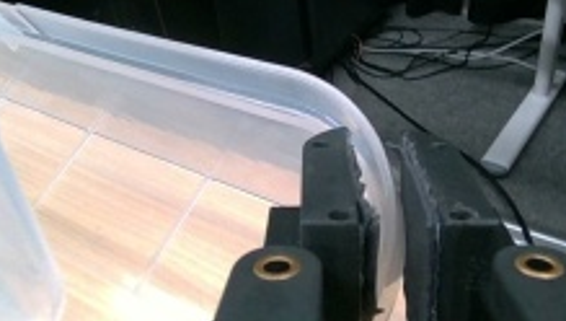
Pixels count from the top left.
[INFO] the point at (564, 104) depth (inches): 58.4
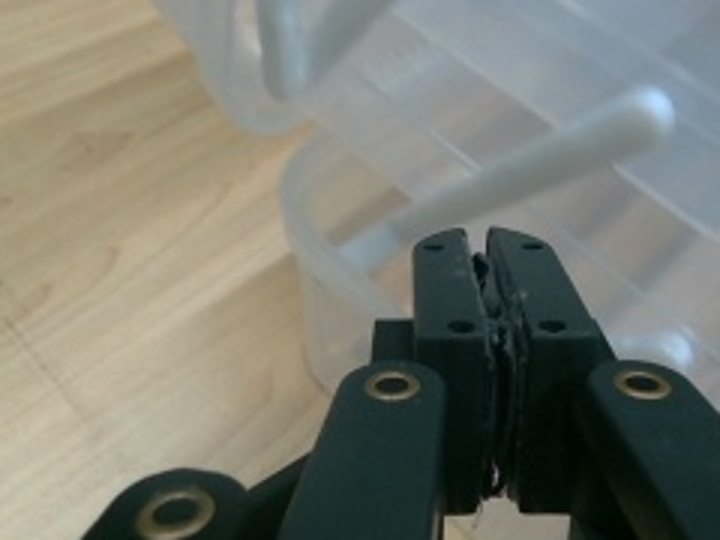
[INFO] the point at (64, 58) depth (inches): 15.5
